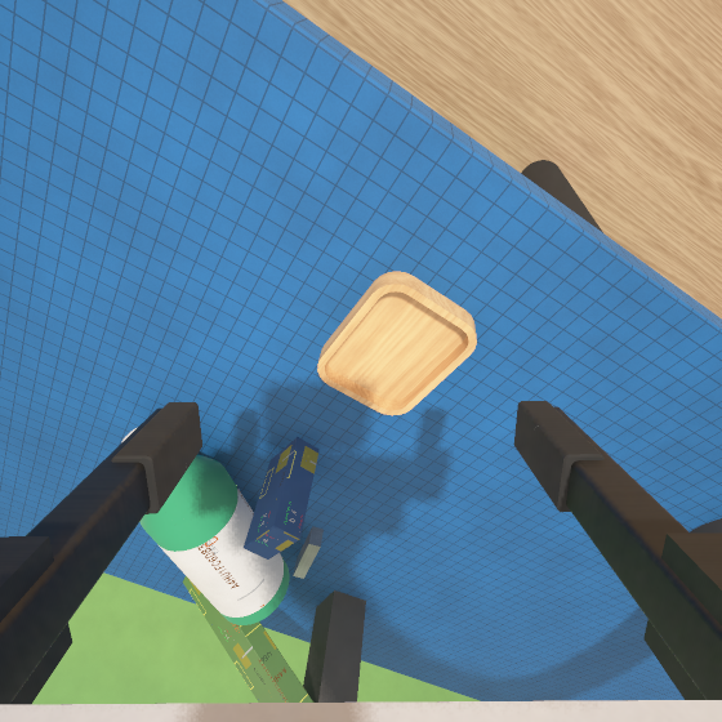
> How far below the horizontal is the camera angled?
approx. 50°
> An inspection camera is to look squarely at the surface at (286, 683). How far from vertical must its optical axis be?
approx. 89°
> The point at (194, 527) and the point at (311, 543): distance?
approx. 11.7 centimetres
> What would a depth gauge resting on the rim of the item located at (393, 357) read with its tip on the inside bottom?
approx. 0.9 centimetres
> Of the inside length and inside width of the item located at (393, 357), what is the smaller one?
approx. 5.7 centimetres
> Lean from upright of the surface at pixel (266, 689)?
approx. 52°
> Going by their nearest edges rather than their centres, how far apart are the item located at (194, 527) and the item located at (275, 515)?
approx. 2.3 centimetres
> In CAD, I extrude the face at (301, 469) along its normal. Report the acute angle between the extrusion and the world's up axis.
approx. 90°
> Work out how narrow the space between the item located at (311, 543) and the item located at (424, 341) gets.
approx. 16.9 centimetres
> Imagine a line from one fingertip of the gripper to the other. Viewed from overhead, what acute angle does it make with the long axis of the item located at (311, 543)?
approx. 72°
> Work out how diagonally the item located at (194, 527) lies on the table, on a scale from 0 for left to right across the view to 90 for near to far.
approx. 76°
